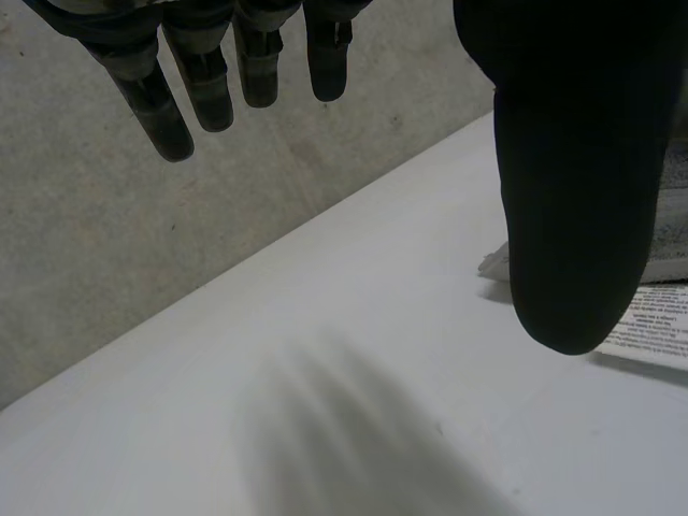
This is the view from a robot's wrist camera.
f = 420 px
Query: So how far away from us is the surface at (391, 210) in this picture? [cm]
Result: Approx. 56 centimetres.
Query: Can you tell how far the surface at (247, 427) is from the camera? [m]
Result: Approx. 0.28 metres.
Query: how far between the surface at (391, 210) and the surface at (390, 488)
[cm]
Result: Approx. 41 centimetres.
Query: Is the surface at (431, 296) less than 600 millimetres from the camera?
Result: Yes.
